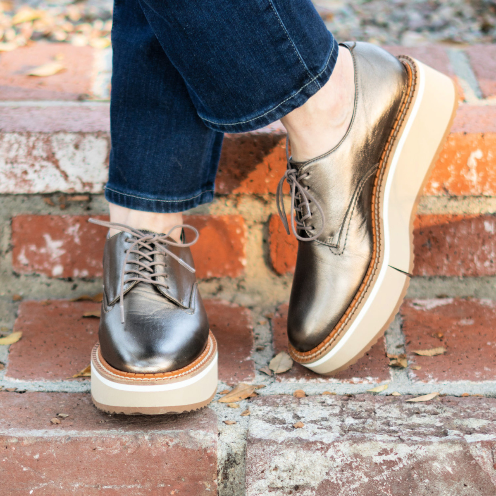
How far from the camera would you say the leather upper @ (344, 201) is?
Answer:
607 mm
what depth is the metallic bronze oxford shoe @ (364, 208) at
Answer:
616 mm
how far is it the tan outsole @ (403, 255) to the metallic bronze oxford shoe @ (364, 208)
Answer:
49 mm
